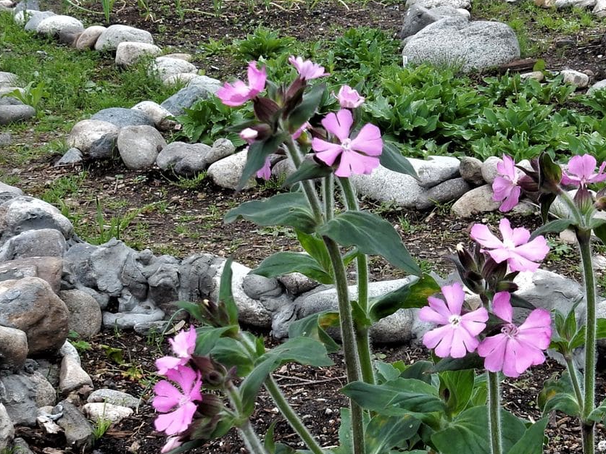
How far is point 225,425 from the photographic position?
1181 mm

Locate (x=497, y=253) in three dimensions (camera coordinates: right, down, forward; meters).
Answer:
(0.28, 0.04, 1.09)

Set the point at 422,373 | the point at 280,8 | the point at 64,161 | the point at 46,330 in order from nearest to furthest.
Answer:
the point at 422,373 → the point at 46,330 → the point at 64,161 → the point at 280,8

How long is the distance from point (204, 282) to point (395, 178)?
4.12 ft

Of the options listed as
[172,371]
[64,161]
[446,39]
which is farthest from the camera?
[446,39]

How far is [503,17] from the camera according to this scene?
702 cm

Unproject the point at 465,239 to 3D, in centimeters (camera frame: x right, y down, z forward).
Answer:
(76, 6, 357)

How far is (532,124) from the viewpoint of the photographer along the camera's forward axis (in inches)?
164

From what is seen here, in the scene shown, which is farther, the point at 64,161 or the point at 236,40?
the point at 236,40

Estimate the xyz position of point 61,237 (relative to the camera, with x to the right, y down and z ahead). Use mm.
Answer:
(-1048, 46, 3429)

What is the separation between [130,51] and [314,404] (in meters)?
4.26

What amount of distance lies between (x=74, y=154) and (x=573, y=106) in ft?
10.0

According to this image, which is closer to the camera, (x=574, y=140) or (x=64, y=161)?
(x=574, y=140)

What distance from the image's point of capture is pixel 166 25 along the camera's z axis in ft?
23.2

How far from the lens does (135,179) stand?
14.6 feet

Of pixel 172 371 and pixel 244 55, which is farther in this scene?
pixel 244 55

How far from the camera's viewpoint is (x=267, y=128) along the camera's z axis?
1.14 m

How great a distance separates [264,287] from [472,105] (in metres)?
2.09

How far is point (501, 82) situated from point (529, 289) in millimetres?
2346

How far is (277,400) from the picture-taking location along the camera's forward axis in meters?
1.27

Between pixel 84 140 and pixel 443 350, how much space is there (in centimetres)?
393

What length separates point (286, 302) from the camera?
3.18 meters

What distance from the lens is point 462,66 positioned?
17.7 ft
